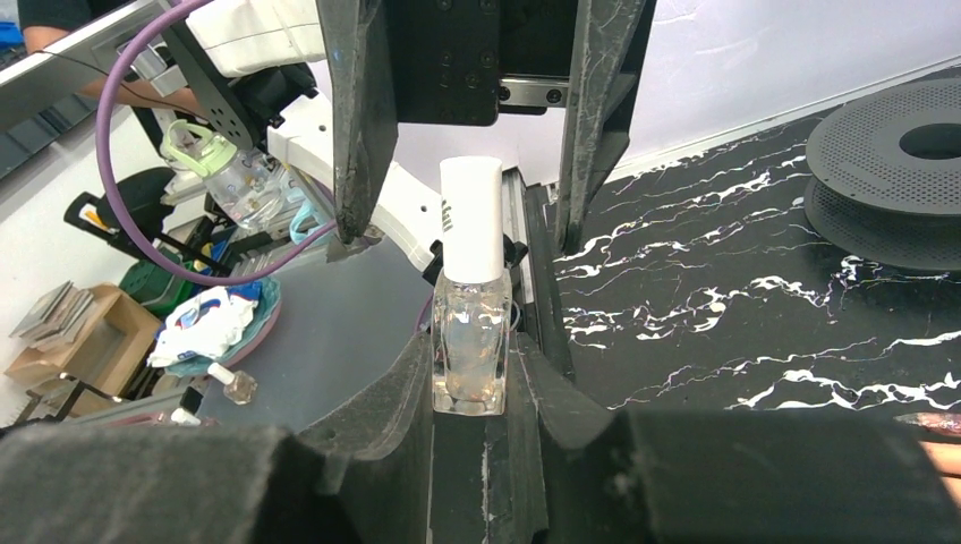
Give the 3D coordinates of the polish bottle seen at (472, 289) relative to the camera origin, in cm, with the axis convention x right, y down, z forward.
-0.2, 0.3, 12.4
